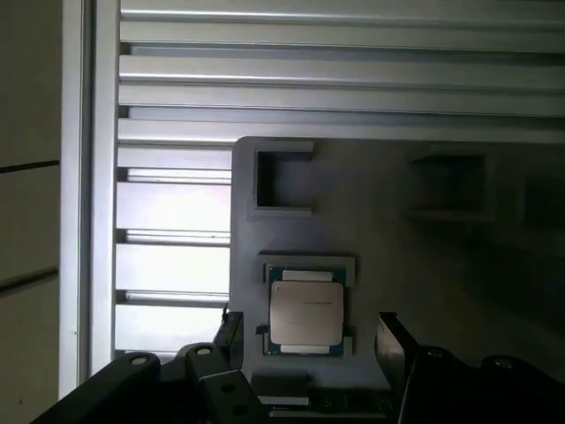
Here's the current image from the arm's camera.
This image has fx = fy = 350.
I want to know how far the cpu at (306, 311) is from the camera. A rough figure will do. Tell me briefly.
Relative to the camera, the cpu at (306, 311) sits at a depth of 0.20 meters.
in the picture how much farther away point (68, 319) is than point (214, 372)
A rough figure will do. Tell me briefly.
Taking point (214, 372) as the reference, point (68, 319) is farther away by 0.13 meters.
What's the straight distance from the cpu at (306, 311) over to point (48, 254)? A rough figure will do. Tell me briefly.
The estimated distance from point (48, 254) to the cpu at (306, 311) is 1.15 meters.
